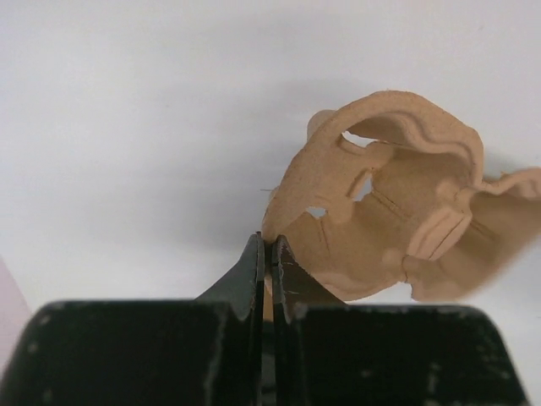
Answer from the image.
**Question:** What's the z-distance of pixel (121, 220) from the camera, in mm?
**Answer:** 353mm.

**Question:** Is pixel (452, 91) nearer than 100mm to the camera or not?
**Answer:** Nope.

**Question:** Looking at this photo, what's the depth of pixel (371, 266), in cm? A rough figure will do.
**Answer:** 18cm.

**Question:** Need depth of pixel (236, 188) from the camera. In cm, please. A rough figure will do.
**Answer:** 30cm.

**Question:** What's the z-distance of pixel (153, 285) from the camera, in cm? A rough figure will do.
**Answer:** 39cm.

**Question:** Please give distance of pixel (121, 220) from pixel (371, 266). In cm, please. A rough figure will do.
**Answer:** 28cm.

